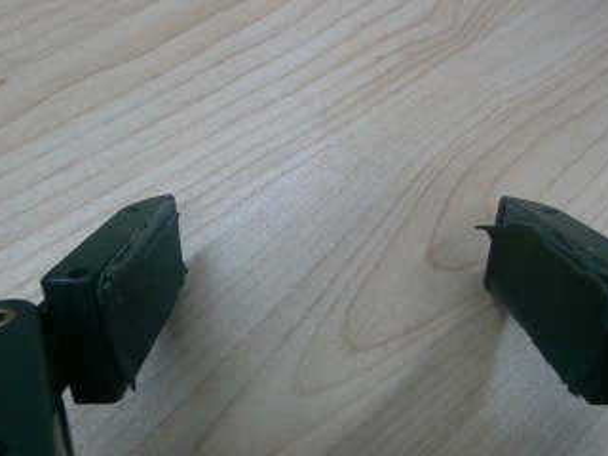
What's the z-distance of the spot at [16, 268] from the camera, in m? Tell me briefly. In camera coordinates, the spot at [16, 268] has a depth of 0.104m.
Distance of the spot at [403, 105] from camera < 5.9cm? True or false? false
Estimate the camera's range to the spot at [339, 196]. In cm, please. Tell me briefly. The camera is separated from the spot at [339, 196] by 11.3cm.
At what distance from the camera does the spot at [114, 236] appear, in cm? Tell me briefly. The spot at [114, 236] sits 7.3cm from the camera.
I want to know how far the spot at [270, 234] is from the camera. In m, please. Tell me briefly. The depth of the spot at [270, 234] is 0.108m.
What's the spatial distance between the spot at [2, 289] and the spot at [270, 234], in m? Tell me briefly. The direct distance between the spot at [2, 289] and the spot at [270, 234] works out to 0.068m.
